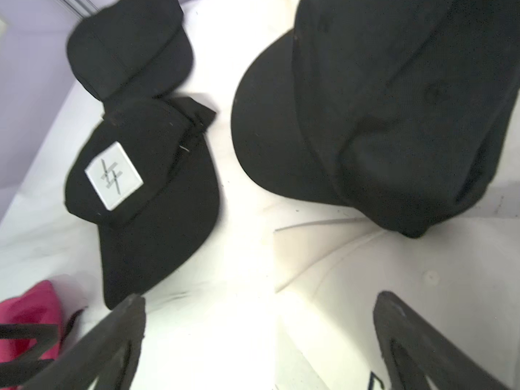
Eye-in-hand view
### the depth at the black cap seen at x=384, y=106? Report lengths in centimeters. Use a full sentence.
Measured from the camera, the black cap seen at x=384, y=106 is 10.4 centimeters away.

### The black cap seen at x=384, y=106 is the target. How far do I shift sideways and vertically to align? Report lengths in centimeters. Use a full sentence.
The planar move that aligns the end effector with the black cap seen at x=384, y=106 is 5.3 centimeters right and 6.3 centimeters up.

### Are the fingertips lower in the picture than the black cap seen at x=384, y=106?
Yes.

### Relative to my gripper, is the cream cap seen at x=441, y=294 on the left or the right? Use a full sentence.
Aligning the TCP with the cream cap seen at x=441, y=294 requires a shift to the right.

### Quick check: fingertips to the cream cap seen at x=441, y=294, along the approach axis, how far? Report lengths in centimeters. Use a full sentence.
The remaining forward travel before the fingers are even with the cream cap seen at x=441, y=294 is 1.4 centimeters.

